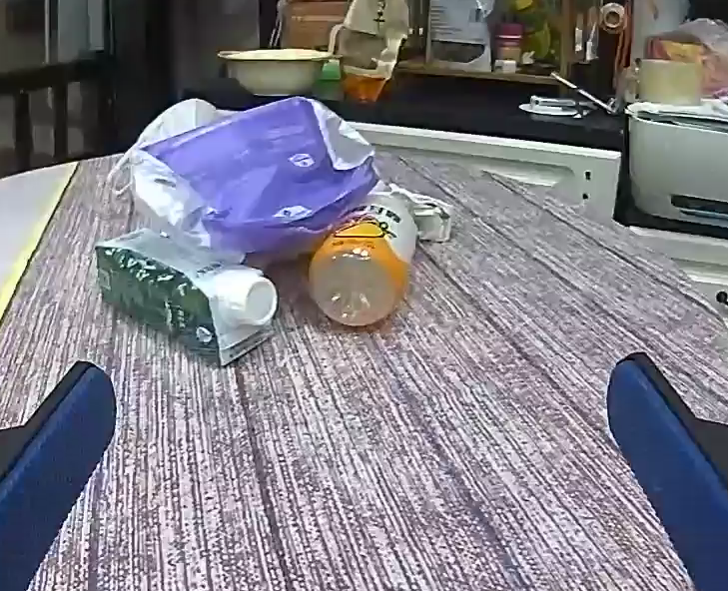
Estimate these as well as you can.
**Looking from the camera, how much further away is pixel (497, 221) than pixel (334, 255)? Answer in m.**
0.202m

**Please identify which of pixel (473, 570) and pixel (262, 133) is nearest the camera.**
pixel (473, 570)

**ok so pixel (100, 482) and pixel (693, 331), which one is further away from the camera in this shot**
pixel (693, 331)

